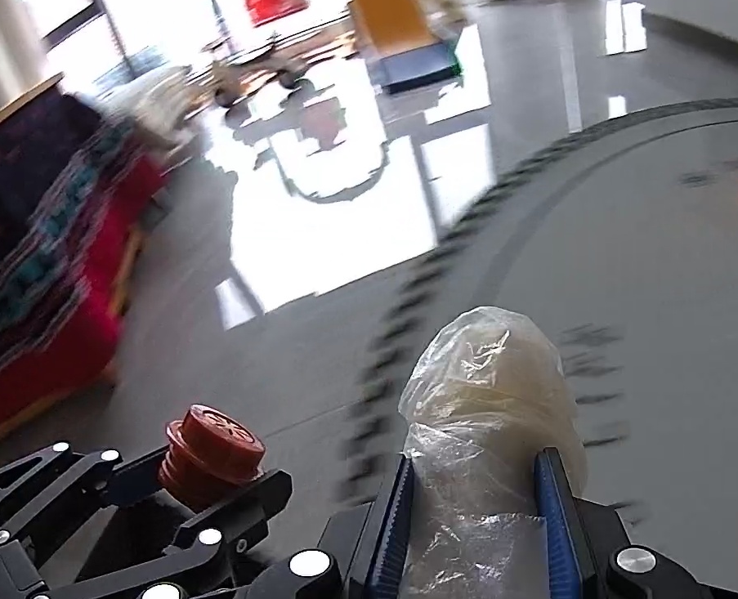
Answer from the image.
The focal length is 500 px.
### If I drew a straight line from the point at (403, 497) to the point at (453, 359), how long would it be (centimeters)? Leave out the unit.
4.6

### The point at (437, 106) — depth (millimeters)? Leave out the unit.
1705

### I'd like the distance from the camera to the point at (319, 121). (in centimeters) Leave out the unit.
195.3

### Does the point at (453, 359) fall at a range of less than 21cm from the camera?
yep

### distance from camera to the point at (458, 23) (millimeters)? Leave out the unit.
2663

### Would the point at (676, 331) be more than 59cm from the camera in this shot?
nope

